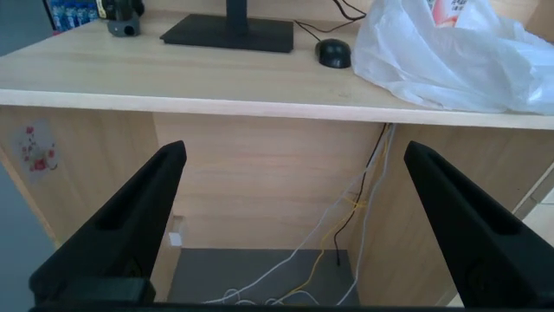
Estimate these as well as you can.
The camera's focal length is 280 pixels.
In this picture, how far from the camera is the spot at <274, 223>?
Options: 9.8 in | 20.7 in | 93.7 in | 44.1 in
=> 44.1 in
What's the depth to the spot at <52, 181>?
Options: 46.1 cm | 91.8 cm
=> 46.1 cm
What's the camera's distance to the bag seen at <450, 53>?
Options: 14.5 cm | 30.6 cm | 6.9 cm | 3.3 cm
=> 30.6 cm
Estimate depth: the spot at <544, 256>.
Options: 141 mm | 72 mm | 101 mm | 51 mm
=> 72 mm
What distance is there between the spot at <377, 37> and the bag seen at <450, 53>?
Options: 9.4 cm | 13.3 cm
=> 9.4 cm
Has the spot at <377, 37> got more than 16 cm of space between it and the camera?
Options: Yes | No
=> Yes
